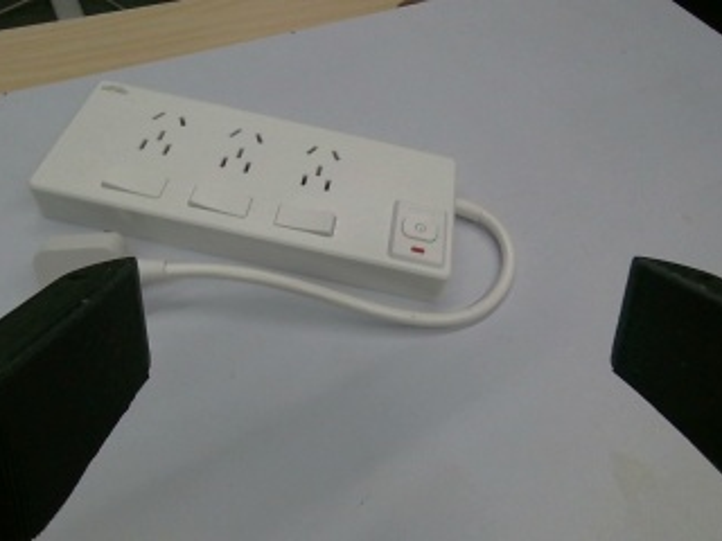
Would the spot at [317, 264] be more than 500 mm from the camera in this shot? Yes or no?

no

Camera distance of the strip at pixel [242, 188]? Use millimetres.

252 mm, roughly.

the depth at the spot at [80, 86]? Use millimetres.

That's 306 mm.

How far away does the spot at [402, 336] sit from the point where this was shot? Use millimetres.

About 249 mm from the camera.

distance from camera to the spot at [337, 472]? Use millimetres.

Somewhere near 209 mm.

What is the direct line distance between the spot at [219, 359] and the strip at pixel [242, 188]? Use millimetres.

Just about 88 mm.

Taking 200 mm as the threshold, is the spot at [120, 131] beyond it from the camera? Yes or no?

yes

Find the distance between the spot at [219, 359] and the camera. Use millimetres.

Roughly 227 mm.

